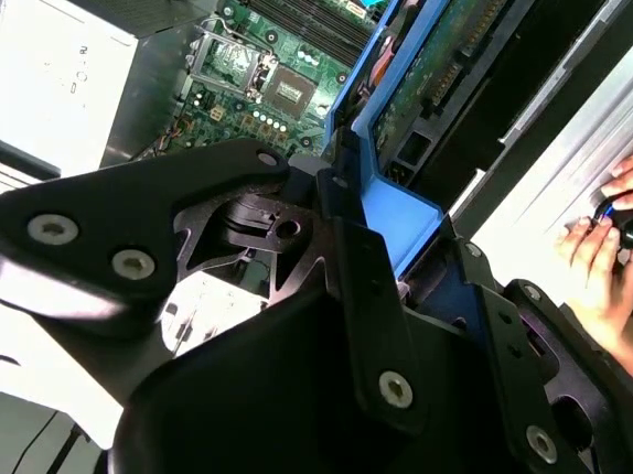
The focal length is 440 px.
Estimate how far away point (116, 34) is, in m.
0.267
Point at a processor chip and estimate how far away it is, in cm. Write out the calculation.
Position in the image: (290, 90)
Edge pixels: (270, 83), (309, 102)
Size in the image = sqrt((309 - 270)**2 + (102 - 83)**2) = 43 px
Physical size ~ 4.1 cm
Depth = focal length * physical size / size in the image = 440 * 4.1 / 43 = 42.0 cm
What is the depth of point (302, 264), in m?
0.103
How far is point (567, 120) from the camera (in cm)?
27.2
